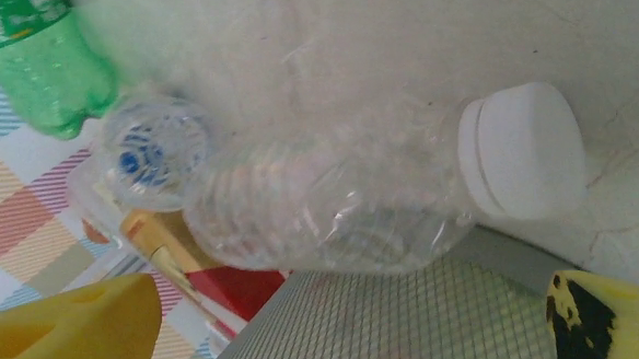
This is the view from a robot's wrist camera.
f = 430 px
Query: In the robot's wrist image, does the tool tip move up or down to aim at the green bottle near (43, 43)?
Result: up
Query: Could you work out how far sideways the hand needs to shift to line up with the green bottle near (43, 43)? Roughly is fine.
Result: left 18cm
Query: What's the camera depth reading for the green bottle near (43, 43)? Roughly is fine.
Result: around 24cm
